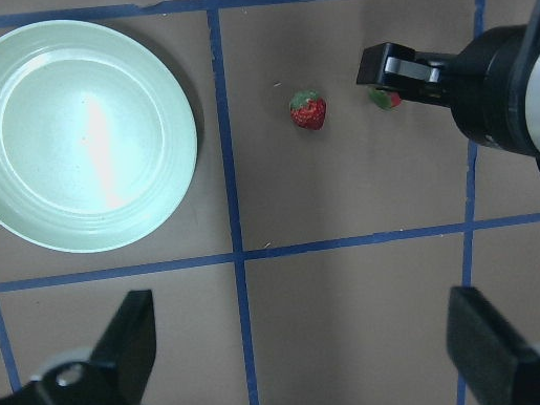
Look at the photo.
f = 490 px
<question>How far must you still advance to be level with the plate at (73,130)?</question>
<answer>It's 10.7 inches.</answer>
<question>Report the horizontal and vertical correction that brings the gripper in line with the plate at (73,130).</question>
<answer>Go 7.2 inches left and 1.0 inches up.</answer>
